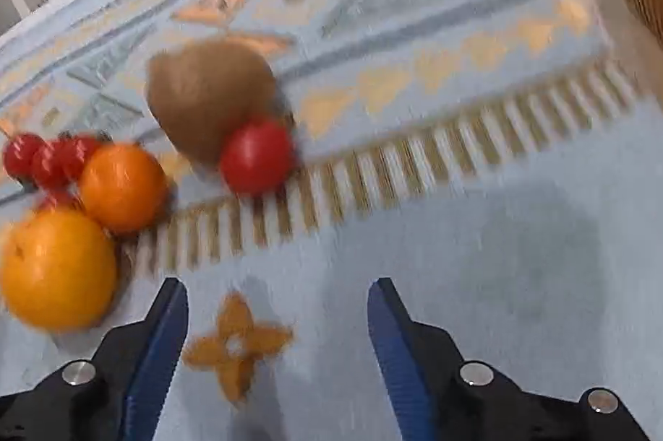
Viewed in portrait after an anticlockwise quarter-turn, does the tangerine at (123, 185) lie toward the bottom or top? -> bottom
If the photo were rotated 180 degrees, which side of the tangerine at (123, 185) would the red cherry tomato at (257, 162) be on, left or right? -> left
